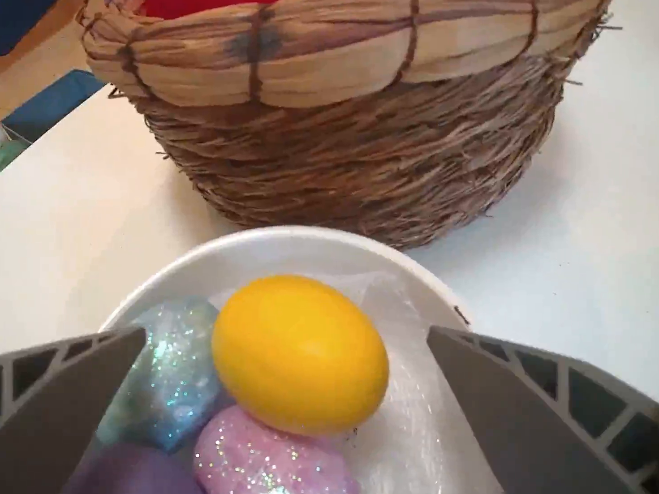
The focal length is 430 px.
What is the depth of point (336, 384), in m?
0.100
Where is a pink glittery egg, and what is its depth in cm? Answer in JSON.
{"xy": [283, 493], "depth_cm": 10.4}
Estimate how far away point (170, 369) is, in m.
0.124
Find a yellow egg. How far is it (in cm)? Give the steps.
Pixel: (299, 357)
Edges: (239, 290), (359, 423)
Size in the image = sqrt((359 - 239)^2 + (423 - 290)^2) = 179 px
Actual size ≈ 4.6 cm
Depth = focal length * actual size / size in the image = 430 * 4.6 / 179 = 11.1 cm
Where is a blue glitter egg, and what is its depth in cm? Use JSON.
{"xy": [167, 394], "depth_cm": 12.3}
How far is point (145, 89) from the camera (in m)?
0.146
